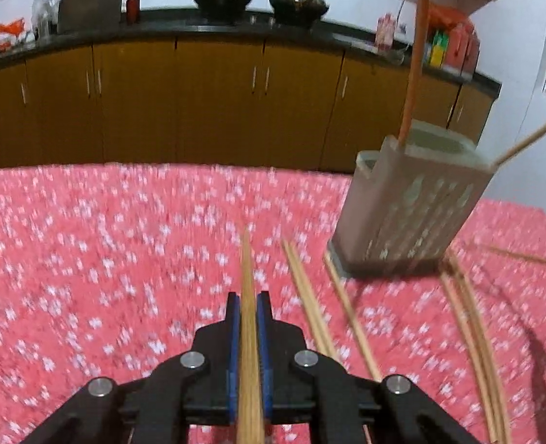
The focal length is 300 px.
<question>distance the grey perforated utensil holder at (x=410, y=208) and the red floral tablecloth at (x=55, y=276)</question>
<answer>0.321 meters</answer>
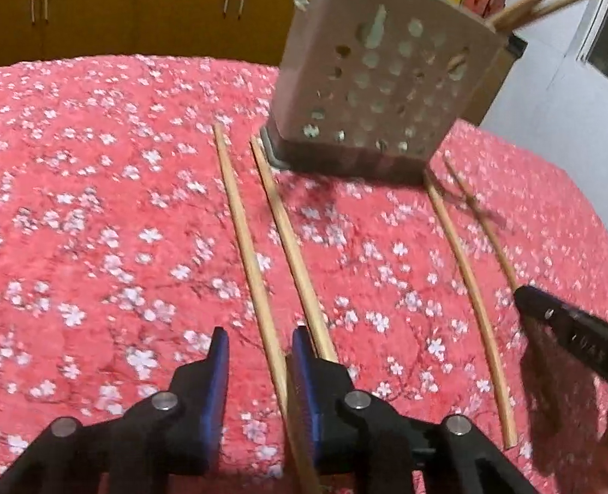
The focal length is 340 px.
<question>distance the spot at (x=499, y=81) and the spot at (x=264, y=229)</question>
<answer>2.018 meters</answer>
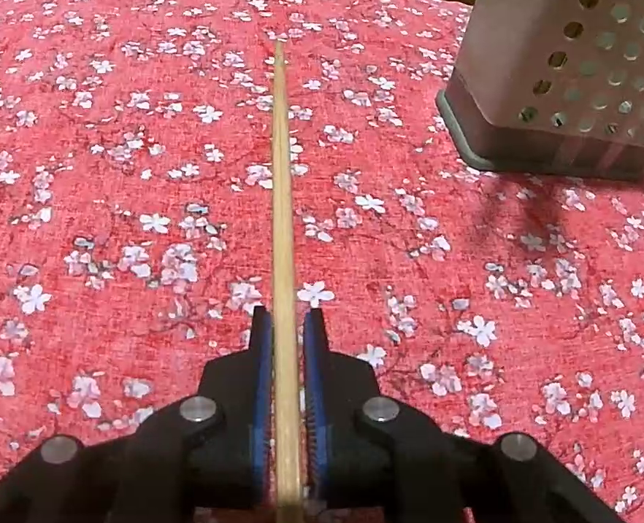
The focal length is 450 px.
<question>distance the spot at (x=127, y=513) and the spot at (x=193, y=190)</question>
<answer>0.123 meters</answer>
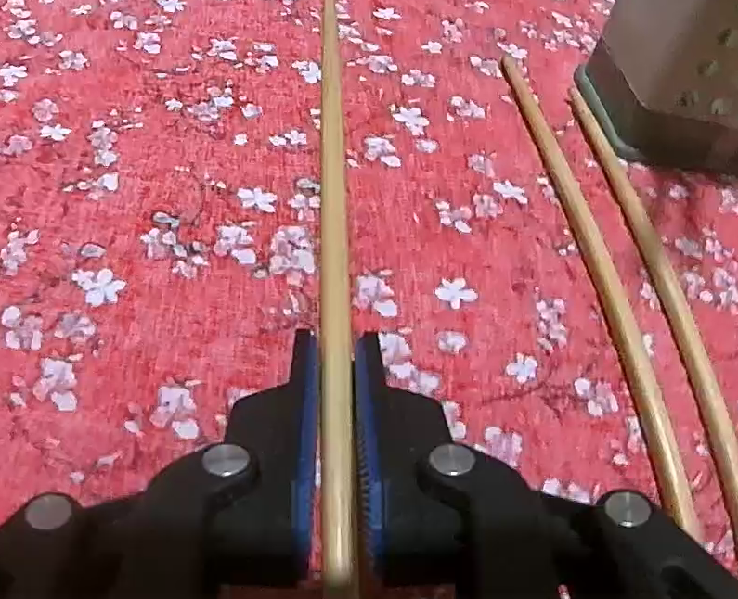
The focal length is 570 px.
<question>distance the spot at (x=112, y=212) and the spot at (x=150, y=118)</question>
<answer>0.038 meters</answer>
